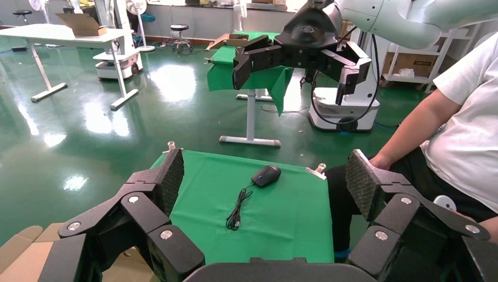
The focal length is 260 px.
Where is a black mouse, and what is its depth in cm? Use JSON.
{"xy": [266, 175], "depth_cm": 82.4}
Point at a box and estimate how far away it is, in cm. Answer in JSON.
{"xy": [417, 61], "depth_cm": 350.9}
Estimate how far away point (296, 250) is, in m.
0.63
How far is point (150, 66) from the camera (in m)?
4.29
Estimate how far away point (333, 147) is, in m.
2.39
